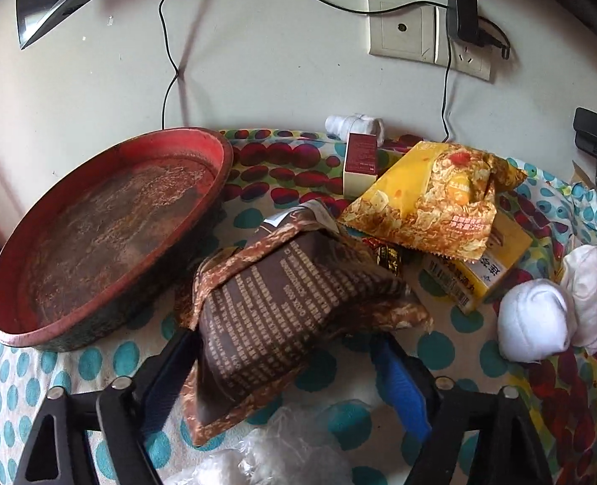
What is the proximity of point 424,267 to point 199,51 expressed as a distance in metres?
0.37

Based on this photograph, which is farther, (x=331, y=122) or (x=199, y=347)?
(x=331, y=122)

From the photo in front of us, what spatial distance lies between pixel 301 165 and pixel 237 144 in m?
0.09

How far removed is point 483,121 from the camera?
27.1 centimetres

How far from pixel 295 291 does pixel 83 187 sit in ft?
1.29

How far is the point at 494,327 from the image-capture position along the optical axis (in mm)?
124

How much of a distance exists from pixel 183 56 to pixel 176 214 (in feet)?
0.82

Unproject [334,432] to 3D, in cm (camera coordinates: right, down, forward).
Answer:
(1.8, 8.8, 9.6)

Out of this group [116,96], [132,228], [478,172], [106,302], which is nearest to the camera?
[106,302]

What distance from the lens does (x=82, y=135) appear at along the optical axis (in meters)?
0.36

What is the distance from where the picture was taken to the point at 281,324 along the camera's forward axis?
0.08 m

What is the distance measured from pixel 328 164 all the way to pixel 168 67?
28.3cm

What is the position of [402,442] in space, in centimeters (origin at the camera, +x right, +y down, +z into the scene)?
(5.1, 9.2, 8.7)

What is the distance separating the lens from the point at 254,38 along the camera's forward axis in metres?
0.25

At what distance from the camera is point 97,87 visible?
292mm

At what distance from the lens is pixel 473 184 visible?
0.13 m

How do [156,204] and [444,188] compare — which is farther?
[156,204]

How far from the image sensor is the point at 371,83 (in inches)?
10.99

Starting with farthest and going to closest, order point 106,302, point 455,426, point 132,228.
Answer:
point 132,228 → point 106,302 → point 455,426

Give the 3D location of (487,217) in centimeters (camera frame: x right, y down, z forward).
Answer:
(10.6, -1.6, 11.6)

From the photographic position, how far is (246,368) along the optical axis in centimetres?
8.2

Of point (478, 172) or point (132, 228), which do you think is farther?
point (132, 228)

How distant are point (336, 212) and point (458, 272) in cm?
10.8
